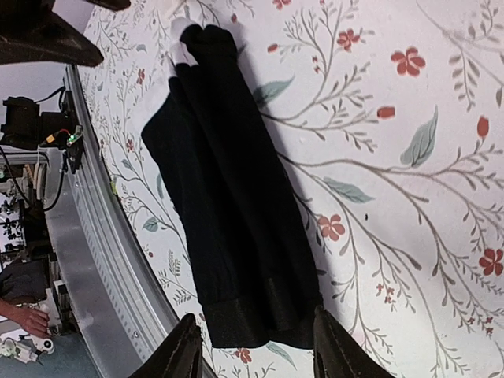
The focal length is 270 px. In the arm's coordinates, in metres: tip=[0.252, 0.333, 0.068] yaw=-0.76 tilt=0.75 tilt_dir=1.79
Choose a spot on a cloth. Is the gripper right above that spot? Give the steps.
Cloth: pixel (207, 139)
Where the gripper would land: (318, 279)
Offset right in the image: about -0.057 m
Offset up in the image: about 0.077 m
Image right, in the arm's axes = (cos(yaw), sin(yaw)) = (cos(-0.76), sin(-0.76)) = (0.725, -0.689)
Image up, in the arm's axes = (-sin(yaw), cos(yaw)) = (0.689, 0.725)
Move = offset right * image right + offset up * image up = -0.057 * (0.725, -0.689) + 0.077 * (0.689, 0.725) = (0.012, 0.095) m
New position = tip + move = (0.252, 0.333) + (0.012, 0.095) = (0.264, 0.428) m
Length of the move = sqrt(0.012^2 + 0.095^2) = 0.096 m
Lined up (within 0.02 m)? 0.096 >= 0.02, so no
